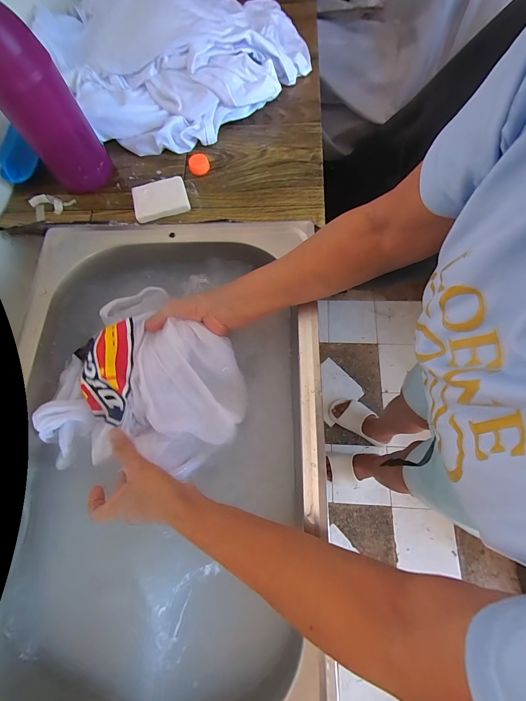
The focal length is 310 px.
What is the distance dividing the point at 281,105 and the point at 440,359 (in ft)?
1.750

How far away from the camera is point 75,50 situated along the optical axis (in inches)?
20.55

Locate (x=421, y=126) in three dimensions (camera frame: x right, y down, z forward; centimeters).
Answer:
(40.5, -57.3, 78.1)

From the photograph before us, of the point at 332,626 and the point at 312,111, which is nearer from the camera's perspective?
the point at 332,626

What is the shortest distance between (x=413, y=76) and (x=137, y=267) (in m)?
1.040

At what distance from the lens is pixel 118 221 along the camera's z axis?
0.462 metres

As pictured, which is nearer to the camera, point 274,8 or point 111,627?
point 111,627

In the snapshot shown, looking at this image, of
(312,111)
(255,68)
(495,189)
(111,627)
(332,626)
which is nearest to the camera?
(495,189)

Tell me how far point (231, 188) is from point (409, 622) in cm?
53.4

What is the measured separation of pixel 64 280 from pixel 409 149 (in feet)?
2.841

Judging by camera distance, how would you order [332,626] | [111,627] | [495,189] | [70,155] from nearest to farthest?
1. [495,189]
2. [332,626]
3. [111,627]
4. [70,155]

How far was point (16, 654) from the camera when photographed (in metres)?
0.332

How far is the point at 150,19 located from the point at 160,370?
555 millimetres

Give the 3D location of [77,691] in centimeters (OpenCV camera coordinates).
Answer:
(-19.1, 35.2, 31.5)

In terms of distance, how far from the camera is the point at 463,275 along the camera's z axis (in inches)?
7.75

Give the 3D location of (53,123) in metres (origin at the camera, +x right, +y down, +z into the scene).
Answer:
(-0.269, -0.291, 0.392)

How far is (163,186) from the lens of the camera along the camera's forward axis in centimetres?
45.8

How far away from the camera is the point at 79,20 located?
1.903ft

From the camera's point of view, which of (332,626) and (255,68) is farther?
(255,68)

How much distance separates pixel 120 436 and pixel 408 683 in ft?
1.044

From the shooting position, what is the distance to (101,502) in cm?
36.4

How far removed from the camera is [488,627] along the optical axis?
15.3cm

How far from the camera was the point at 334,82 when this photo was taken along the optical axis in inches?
35.57
